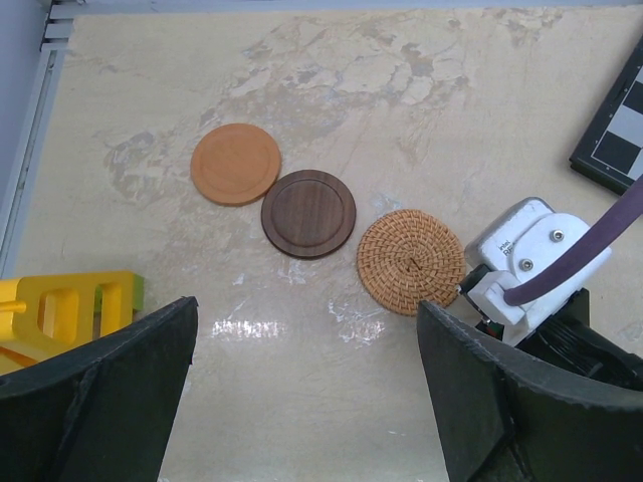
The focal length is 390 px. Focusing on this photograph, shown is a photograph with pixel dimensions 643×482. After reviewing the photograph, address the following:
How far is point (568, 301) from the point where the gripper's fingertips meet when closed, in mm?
161

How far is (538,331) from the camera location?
216 mm

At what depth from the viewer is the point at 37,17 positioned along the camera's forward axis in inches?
18.78

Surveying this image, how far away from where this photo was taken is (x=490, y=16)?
1.469ft

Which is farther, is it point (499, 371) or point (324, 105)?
point (324, 105)

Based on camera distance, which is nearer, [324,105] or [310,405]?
[310,405]

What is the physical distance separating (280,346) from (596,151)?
348 mm

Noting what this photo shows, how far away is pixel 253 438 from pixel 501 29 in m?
0.495

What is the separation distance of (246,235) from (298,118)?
0.448ft

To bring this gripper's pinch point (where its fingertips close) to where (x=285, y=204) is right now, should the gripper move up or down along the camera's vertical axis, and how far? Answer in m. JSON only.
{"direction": "up", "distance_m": 0.062}

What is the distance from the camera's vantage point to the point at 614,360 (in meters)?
0.202

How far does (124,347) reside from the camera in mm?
93

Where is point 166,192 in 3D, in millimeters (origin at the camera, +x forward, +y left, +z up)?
(386, 160, 51)

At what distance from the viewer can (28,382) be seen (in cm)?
7.2

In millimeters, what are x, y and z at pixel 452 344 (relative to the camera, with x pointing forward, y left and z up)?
(108, -34, -28)

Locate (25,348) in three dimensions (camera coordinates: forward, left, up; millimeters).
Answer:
(217, 170, -59)

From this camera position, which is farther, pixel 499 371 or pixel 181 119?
pixel 181 119

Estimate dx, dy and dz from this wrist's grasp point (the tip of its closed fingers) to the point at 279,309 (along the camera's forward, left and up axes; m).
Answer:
(0.202, 0.035, -0.034)

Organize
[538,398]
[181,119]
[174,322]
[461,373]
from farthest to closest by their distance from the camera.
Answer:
[181,119] > [174,322] > [461,373] > [538,398]

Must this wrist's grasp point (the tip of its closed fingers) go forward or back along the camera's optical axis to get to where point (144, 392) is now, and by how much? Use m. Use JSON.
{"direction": "back", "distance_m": 0.046}

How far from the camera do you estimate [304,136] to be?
0.403m

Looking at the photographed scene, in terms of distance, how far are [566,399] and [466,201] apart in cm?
34.0

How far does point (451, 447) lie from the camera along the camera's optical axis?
10.8 cm

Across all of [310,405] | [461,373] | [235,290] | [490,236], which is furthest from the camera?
[235,290]

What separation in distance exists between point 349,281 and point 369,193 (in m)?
0.090

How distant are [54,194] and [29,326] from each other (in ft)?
0.730

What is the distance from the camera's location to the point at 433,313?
127 mm
